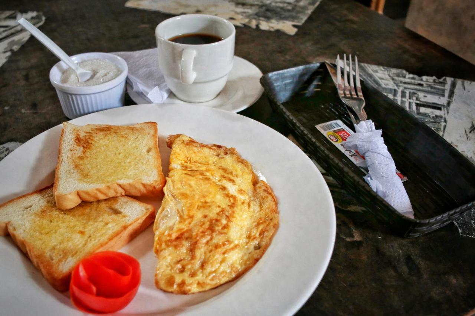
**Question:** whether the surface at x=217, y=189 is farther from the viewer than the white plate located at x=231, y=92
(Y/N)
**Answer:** N.

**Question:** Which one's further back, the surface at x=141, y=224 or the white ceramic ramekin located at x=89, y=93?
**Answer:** The white ceramic ramekin located at x=89, y=93.

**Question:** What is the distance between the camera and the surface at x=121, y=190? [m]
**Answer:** Around 0.453 m.

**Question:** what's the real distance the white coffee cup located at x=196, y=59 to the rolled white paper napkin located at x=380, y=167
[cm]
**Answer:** Around 19.9 cm.

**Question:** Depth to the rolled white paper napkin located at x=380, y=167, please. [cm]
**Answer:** Around 46.8 cm.

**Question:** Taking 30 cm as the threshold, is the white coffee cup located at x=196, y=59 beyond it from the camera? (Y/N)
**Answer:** Y.

